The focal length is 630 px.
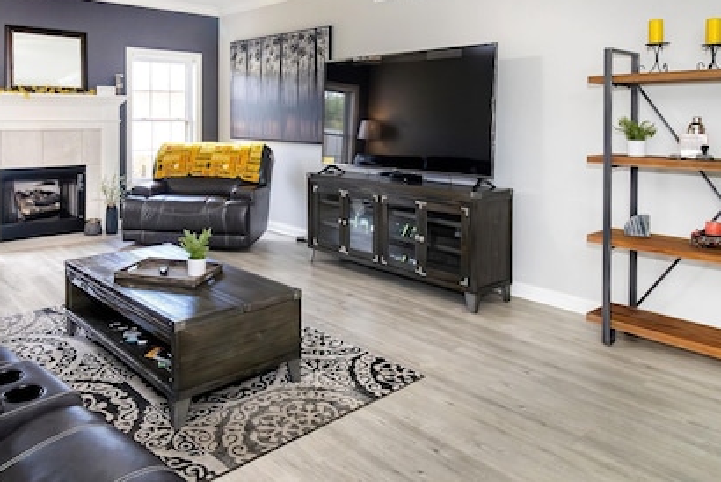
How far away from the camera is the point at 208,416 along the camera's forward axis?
2.79 meters

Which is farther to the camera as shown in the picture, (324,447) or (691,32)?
(691,32)

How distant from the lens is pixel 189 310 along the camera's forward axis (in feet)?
9.09

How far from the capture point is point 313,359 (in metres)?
3.47

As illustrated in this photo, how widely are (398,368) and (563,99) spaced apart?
2.32 metres

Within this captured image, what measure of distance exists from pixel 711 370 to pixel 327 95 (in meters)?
3.64

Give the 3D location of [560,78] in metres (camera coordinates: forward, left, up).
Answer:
(4.54, -1.35, 1.12)

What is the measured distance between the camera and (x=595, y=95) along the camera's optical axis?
438cm

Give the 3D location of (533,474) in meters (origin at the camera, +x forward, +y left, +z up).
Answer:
(2.50, -0.65, -0.88)

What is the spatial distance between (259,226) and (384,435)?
12.7 feet

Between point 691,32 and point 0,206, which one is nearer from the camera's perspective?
point 691,32

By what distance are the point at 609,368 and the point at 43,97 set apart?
576 centimetres

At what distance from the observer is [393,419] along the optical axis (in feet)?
9.41

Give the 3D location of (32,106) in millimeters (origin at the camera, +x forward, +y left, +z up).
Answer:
(6206, 3395, 1396)

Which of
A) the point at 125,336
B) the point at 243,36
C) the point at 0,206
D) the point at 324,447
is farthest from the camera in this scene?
the point at 243,36

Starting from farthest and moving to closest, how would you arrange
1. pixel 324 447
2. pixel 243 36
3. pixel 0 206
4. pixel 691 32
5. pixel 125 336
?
pixel 243 36 > pixel 0 206 > pixel 691 32 > pixel 125 336 > pixel 324 447

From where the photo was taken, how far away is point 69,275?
11.5ft

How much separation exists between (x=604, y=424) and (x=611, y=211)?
4.96 ft

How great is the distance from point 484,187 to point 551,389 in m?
1.89

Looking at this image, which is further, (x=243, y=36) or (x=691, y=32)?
(x=243, y=36)

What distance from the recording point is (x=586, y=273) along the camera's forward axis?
454 centimetres

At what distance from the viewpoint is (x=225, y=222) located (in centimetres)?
602

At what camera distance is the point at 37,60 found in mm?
6312
